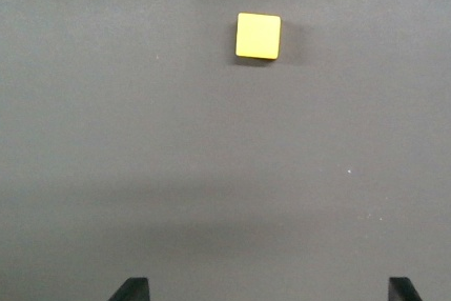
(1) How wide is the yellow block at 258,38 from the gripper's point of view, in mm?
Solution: About 50 mm.
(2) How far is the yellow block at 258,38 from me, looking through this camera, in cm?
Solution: I'd estimate 49.0 cm.
